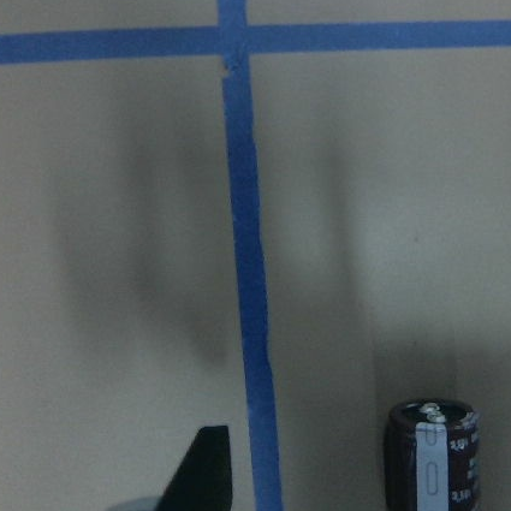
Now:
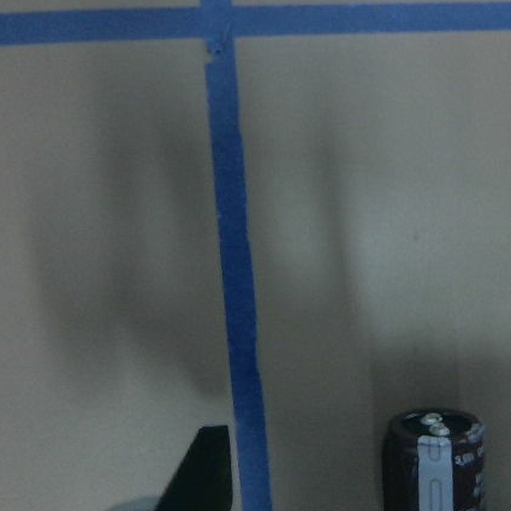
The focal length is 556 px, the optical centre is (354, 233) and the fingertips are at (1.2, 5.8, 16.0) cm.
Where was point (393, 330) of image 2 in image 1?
[394, 325]
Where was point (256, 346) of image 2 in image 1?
[268, 339]
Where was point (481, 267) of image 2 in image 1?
[477, 267]
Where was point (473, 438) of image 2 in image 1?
[467, 424]
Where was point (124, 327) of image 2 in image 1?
[143, 319]
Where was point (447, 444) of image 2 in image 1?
[443, 429]
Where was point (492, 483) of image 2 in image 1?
[486, 469]
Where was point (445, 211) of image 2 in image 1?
[444, 214]
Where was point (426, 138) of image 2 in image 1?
[426, 147]
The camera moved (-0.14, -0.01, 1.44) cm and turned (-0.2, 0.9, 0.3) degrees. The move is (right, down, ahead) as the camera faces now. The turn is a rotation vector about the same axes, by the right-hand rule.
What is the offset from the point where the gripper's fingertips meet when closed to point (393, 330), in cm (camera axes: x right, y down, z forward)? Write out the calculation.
Match in image 1: (394, 325)
Lens distortion: small
With the camera's turn undone = (394, 325) rotated by (0.2, -0.9, -0.3) degrees = (386, 323)
Shift in x = 386 − 393 = -7 px, too small to triangulate
Depth by eye ≈ 19.1 cm
Right of the camera = (x − centre x) × depth / focal length = (393 − 354) × 19.1 / 556 = 1.3 cm
Down from the camera = (y − centre y) × depth / focal length = (330 − 233) × 19.1 / 556 = 3.3 cm
From the fingertips = (right, down, depth) − fingertips = (1.3, 3.3, 19.1) − (1.2, 5.8, 16.0) = (0.1, -2.5, 3.1) cm
If I closed now, would that point be between the fingertips? no
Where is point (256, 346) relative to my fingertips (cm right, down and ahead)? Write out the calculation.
Match in image 1: (268, 339)
Lens distortion: small
With the camera's turn undone = (268, 339) rotated by (0.2, -0.9, -0.3) degrees = (260, 338)
Shift in y = 338 − 346 = -8 px, too small to triangulate
Depth by eye ≈ 18.5 cm
Right of the camera = (x − centre x) × depth / focal length = (256 − 354) × 18.5 / 556 = -3.3 cm
Down from the camera = (y − centre y) × depth / focal length = (346 − 233) × 18.5 / 556 = 3.8 cm
From the fingertips = (right, down, depth) − fingertips = (-3.3, 3.8, 18.5) − (1.2, 5.8, 16.0) = (-4.5, -2.0, 2.5) cm
If I closed now, would that point be between the fingertips? no
